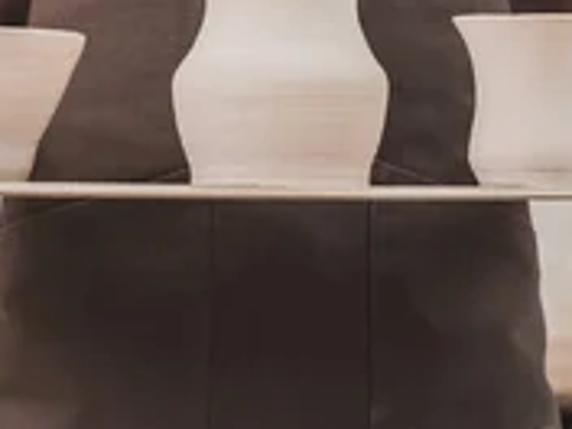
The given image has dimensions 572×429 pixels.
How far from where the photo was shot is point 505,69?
129 centimetres

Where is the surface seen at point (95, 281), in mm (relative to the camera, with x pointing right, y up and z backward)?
(-132, -46, -1410)

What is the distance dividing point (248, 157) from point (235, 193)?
0.09m

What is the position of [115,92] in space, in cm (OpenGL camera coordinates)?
(-12, 9, -142)

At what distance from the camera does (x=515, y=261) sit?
1.45 m

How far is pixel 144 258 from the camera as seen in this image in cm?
141

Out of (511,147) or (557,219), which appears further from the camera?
(557,219)

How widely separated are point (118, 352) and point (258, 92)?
0.31 m

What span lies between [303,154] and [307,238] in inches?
9.8

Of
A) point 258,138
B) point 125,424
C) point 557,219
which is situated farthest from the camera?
point 557,219

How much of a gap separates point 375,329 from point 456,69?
20 cm

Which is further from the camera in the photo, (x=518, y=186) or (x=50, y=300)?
(x=50, y=300)

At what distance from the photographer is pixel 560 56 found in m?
1.28

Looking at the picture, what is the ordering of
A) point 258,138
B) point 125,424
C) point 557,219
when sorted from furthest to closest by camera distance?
point 557,219 > point 125,424 > point 258,138

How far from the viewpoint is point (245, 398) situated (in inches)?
55.9

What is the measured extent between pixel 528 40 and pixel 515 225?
0.71 feet

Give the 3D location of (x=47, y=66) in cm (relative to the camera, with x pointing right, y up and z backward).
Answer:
(-14, 9, -121)

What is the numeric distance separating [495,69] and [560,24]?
54mm

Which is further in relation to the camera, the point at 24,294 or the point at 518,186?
the point at 24,294

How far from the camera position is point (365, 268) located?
1434mm

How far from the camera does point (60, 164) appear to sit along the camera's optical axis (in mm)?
1428

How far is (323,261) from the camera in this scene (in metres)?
1.43

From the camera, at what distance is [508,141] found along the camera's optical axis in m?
1.29
